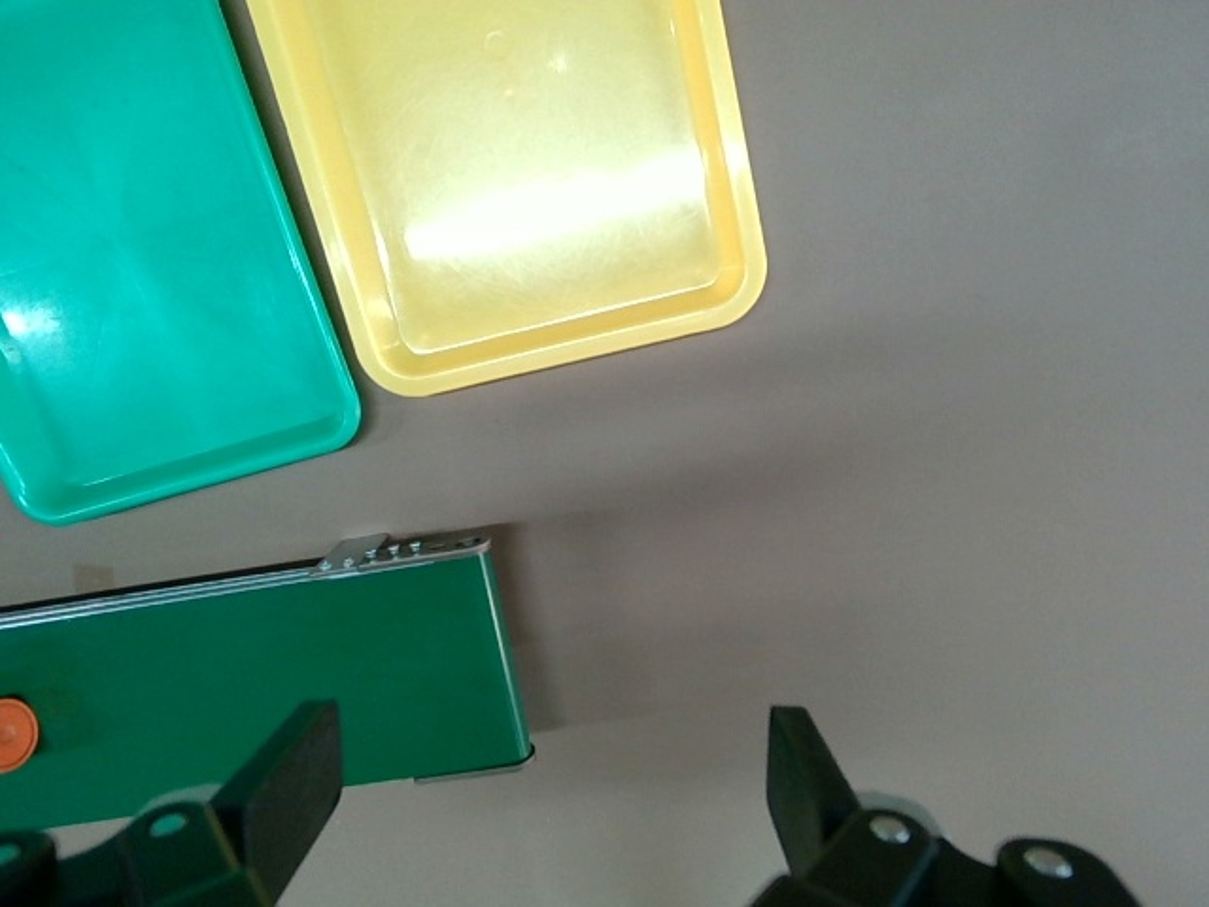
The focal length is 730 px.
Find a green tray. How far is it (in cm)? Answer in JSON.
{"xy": [174, 363], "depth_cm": 49.3}
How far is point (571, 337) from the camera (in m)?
0.472
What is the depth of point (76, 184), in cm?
46.7
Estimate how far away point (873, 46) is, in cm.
44.4
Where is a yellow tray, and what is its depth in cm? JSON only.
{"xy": [526, 171], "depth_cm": 46.3}
